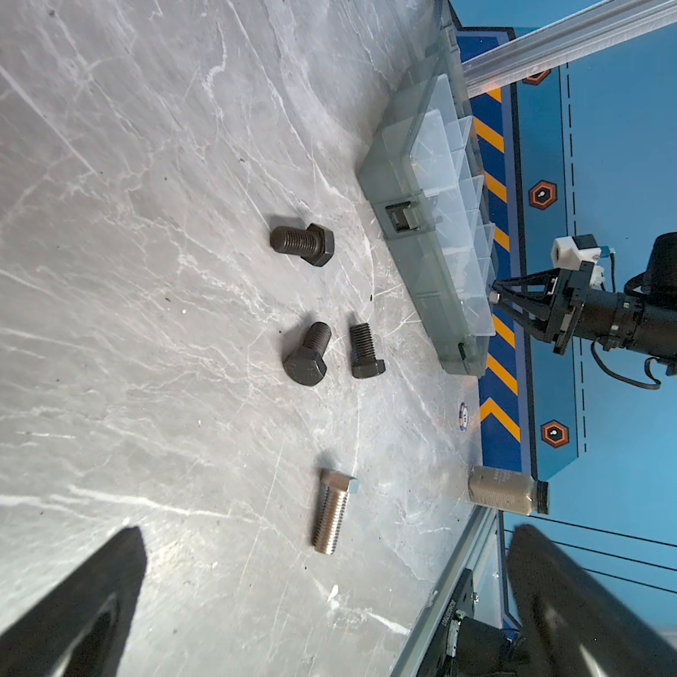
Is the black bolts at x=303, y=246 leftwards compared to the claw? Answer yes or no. Yes
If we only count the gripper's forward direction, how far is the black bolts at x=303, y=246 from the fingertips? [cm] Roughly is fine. Something like 17 centimeters.
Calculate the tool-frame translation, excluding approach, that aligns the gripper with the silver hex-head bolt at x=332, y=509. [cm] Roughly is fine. Go 1 centimeter to the right and 13 centimeters down.
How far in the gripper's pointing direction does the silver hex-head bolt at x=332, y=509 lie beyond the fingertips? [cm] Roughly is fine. 12 centimeters or so.
